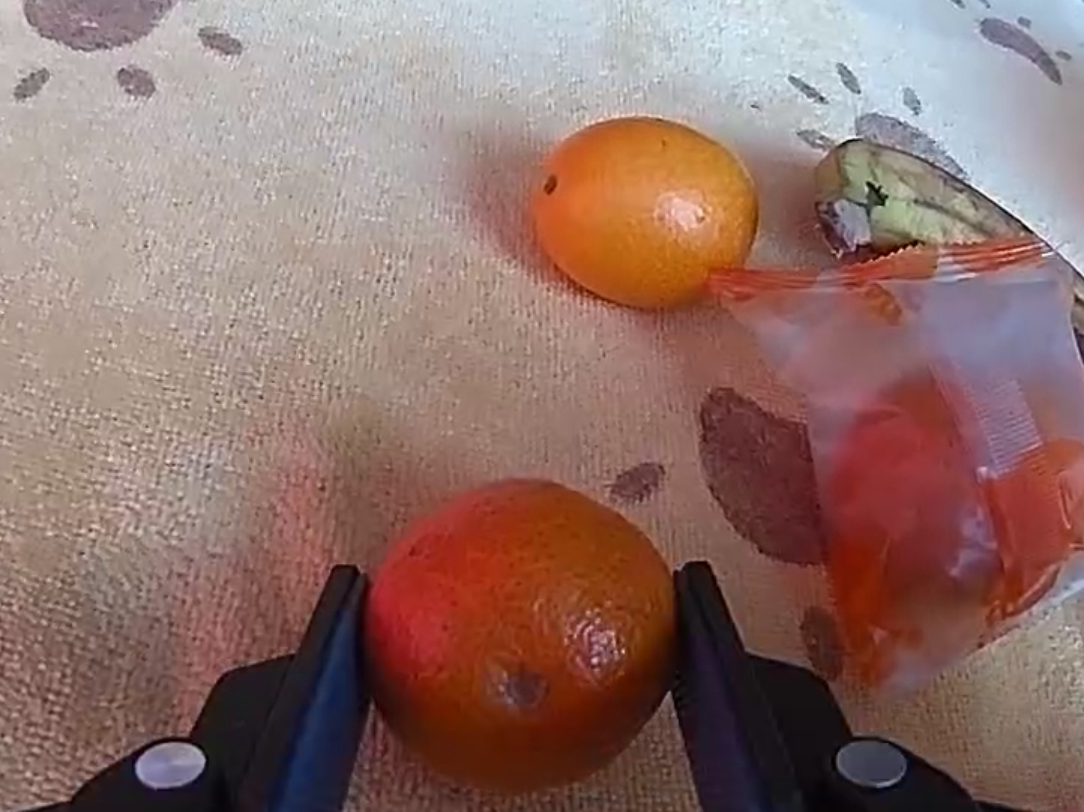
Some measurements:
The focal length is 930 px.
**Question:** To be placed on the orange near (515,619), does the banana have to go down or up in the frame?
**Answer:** down

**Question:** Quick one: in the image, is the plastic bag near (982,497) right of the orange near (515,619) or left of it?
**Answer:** right

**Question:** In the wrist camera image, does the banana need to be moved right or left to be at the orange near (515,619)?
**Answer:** left

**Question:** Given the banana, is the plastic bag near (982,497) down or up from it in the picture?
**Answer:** down

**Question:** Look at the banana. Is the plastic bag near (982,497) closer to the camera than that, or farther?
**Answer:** closer

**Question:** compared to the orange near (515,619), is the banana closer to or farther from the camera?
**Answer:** farther

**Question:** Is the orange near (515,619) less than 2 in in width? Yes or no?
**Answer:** yes

